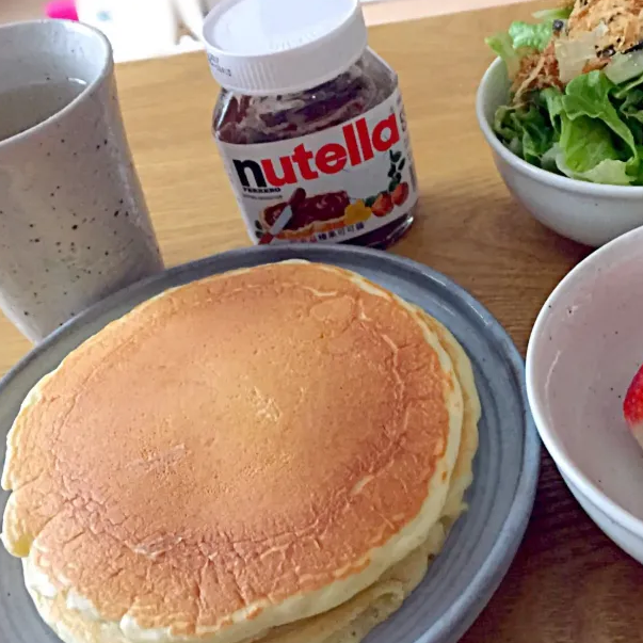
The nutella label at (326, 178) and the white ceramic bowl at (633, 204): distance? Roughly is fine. about 112 mm
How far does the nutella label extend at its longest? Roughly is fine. about 66 mm
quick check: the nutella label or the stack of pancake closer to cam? the stack of pancake
